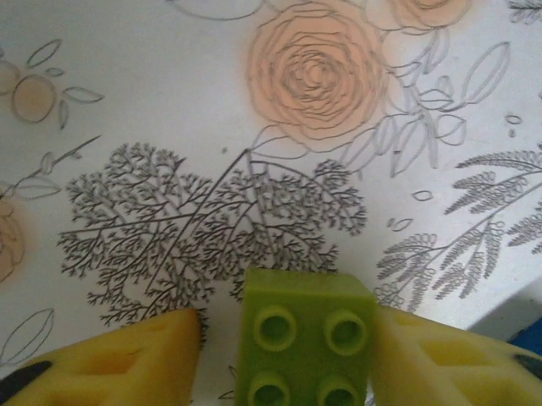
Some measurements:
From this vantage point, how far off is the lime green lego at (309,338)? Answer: Close to 7.9 cm.
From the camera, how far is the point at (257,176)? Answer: It's roughly 9.3 cm from the lens.
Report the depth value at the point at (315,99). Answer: 9.2 cm, roughly.
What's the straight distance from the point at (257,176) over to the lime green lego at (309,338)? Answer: ~4.4 cm
